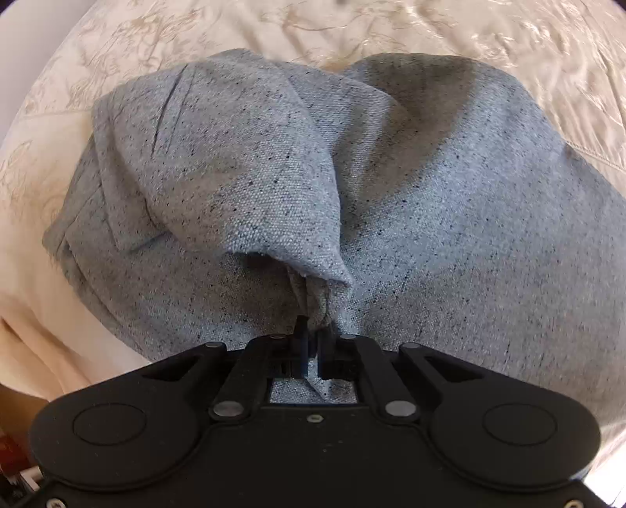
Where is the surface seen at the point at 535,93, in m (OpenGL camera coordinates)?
(0.192, 0.141, -0.167)

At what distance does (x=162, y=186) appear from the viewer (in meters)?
0.142

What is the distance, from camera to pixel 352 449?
1.87 inches

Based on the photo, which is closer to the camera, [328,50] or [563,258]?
[563,258]

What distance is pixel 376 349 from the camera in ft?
0.306

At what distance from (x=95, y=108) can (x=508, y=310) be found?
0.355 metres

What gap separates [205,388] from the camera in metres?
0.071

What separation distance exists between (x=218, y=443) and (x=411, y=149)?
155 millimetres

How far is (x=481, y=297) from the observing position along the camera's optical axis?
0.136 meters

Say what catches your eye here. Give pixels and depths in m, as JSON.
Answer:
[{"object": "bed", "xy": [508, 47], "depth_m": 0.176}]

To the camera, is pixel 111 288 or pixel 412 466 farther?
pixel 111 288

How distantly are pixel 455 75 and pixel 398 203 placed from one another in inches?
4.08

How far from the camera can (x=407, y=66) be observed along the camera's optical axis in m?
0.161

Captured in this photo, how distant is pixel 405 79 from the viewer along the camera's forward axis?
162mm

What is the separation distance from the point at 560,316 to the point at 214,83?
0.868 feet

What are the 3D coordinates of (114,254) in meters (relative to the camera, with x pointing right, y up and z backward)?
(-0.142, 0.001, -0.169)

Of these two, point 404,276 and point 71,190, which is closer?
point 404,276

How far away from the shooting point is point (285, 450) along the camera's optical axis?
0.155 feet
